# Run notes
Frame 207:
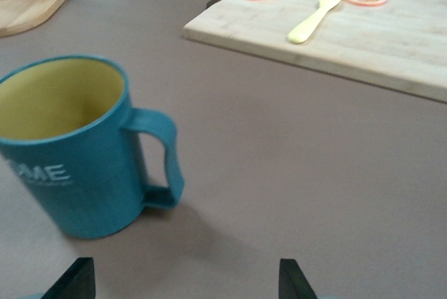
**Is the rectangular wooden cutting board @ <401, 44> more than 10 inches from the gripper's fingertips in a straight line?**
Yes.

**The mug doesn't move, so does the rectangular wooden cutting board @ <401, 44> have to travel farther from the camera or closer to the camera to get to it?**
Closer.

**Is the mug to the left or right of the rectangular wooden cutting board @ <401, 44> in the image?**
Left.

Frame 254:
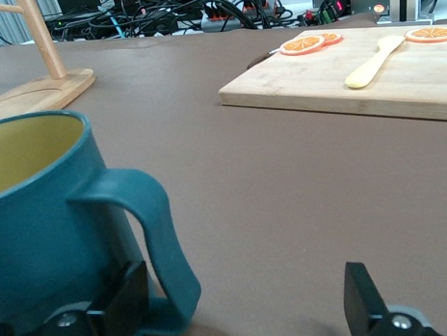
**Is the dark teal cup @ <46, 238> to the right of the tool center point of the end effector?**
No.

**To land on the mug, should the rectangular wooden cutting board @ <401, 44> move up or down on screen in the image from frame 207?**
Down.

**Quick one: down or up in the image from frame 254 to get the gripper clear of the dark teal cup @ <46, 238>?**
Down.

